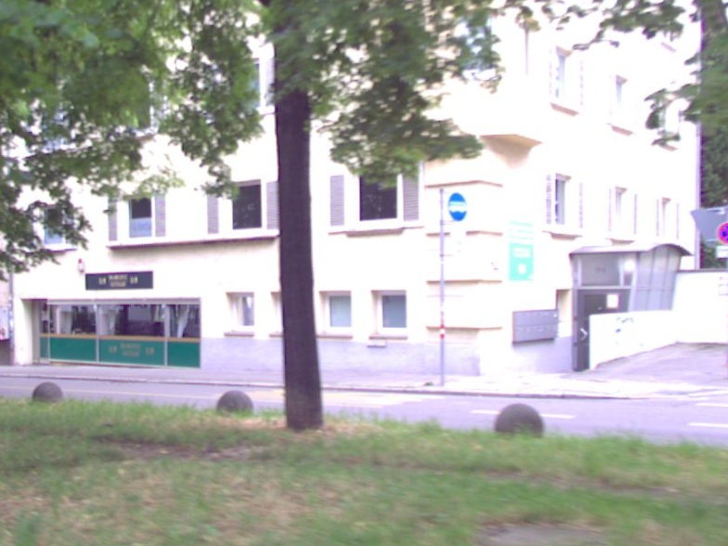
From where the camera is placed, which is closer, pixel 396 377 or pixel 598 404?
pixel 598 404

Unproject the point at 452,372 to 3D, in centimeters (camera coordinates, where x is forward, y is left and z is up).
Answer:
(2003, -184, -207)

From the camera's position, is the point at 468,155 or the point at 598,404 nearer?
the point at 468,155

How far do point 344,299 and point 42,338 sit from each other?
12.0 meters

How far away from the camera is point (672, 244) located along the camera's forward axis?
30.9 m

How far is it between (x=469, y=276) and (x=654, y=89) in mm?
12515

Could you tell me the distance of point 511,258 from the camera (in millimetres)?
21183

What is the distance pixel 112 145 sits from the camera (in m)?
10.1

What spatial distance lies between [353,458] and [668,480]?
2410mm

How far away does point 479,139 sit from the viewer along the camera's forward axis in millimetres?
7316

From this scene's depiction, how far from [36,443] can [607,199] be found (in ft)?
66.8

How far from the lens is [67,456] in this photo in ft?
25.6

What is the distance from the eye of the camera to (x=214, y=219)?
24033mm

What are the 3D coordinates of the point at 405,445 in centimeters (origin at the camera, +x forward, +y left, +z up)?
(813, -35, -146)

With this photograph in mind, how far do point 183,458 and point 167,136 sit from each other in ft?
17.5

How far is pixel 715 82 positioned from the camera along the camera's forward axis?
7.48m

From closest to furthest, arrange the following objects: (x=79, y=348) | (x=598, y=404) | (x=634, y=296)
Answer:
1. (x=598, y=404)
2. (x=634, y=296)
3. (x=79, y=348)

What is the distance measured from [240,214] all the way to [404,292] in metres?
7.12

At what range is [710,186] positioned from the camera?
3817cm

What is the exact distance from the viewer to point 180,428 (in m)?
9.49

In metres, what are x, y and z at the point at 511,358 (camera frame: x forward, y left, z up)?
(21.10, -3.19, -1.87)

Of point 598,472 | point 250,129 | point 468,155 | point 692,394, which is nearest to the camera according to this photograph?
point 598,472
